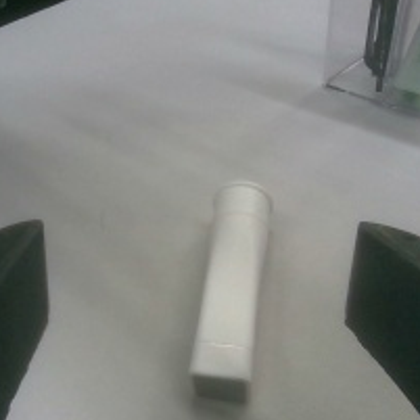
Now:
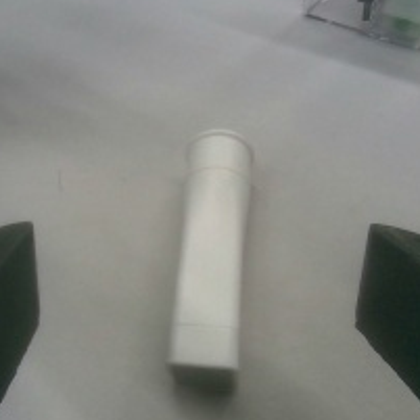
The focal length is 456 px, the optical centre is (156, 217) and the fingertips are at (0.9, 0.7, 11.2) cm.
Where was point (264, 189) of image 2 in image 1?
[281, 234]
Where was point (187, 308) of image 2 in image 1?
[208, 327]
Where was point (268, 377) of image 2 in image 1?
[279, 394]
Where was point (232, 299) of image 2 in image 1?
[248, 322]
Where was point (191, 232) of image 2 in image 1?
[214, 266]
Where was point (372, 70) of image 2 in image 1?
[384, 135]
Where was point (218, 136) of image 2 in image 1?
[242, 187]
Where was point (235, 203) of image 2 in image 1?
[254, 244]
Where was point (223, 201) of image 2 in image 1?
[244, 241]
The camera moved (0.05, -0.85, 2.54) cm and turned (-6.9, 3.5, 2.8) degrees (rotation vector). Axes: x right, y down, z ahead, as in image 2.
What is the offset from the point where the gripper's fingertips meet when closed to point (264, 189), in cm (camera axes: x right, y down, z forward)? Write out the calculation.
In image 1: (281, 234)
Lens distortion: small
Corrected for the turn = (281, 234) rotated by (6.9, -3.5, -2.8) degrees = (251, 174)
Shift in y = 174 - 189 = -15 px
Pixels from centre = 174 - 217 = -43 px
Depth = (focal length · move down - pixels from centre · move ahead) / shift = (456 · (-0.85) - (-43) · 2.54) / (-15) = (-387.6 - (-109.22)) / (-15) = -278.38 / (-15) = 18.6 cm
Right of the camera = (x - centre x) · depth / focal length = (264 - 156) · 18.6 / 456 = 4.4 cm
Down from the camera = (y - centre y) · depth / focal length = (189 - 217) · 18.6 / 456 = -1.1 cm
From the fingertips = (right, down, depth) - fingertips = (4.4, -1.1, 18.6) - (0.9, 0.7, 11.2) = (3.5, -1.8, 7.4) cm
Would the fingertips close on that exact spot? no
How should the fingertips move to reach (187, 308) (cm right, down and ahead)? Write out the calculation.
In image 1: (208, 327)
Lens distortion: small
Corrected for the turn = (208, 327) rotated by (6.9, -3.5, -2.8) degrees = (183, 268)
Shift in y = 268 - 308 = -40 px
Pixels from centre = 268 - 217 = 51 px
Depth = (focal length · move down - pixels from centre · move ahead) / shift = (456 · (-0.85) - 51 · 2.54) / (-40) = (-387.6 - 129.54) / (-40) = -517.14 / (-40) = 12.9 cm
Right of the camera = (x - centre x) · depth / focal length = (187 - 156) · 12.9 / 456 = 0.9 cm
Down from the camera = (y - centre y) · depth / focal length = (308 - 217) · 12.9 / 456 = 2.6 cm
From the fingertips = (right, down, depth) - fingertips = (0.9, 2.6, 12.9) - (0.9, 0.7, 11.2) = (0.0, 1.9, 1.7) cm
Would the fingertips close on that exact spot? no
